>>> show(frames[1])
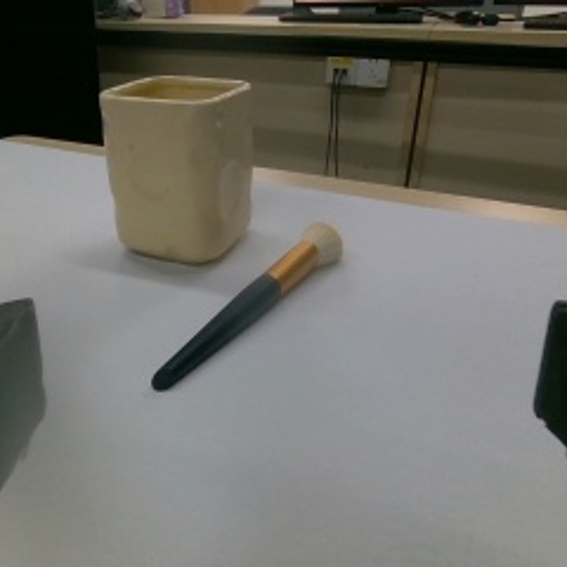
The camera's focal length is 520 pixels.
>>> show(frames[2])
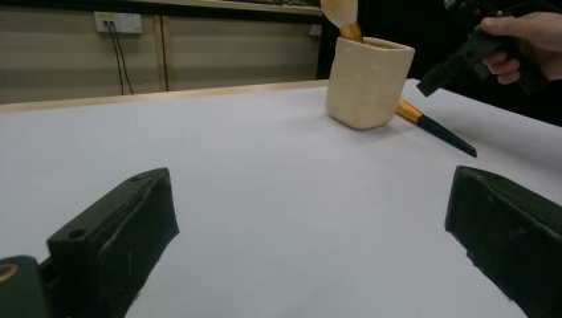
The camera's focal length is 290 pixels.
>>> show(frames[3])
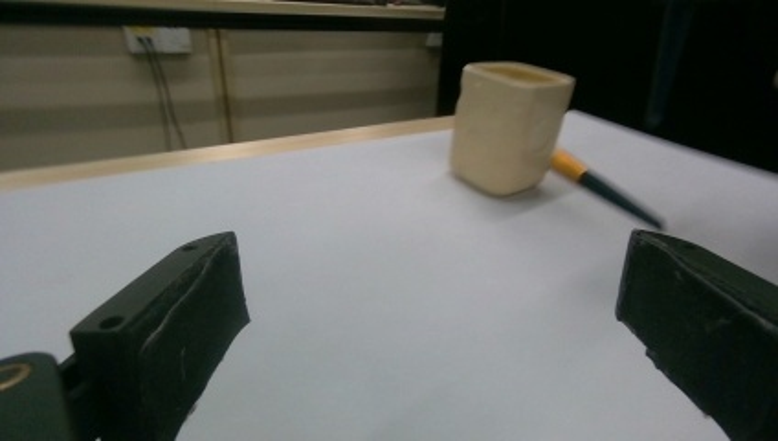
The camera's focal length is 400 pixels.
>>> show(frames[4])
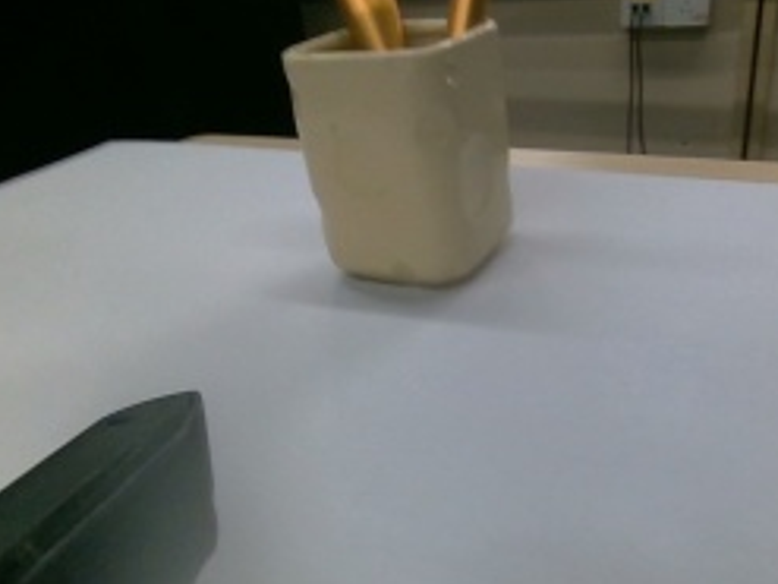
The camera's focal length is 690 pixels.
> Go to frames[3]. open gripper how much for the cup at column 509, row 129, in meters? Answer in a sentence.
The physical width of the cup at column 509, row 129 comes out to 0.098m.
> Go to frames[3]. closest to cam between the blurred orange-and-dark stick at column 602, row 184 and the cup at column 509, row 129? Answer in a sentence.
Of the blurred orange-and-dark stick at column 602, row 184 and the cup at column 509, row 129, nearest the camera position is the cup.
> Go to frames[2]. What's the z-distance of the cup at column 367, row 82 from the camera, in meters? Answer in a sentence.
The z-distance from the camera to the cup at column 367, row 82 is 0.357m.
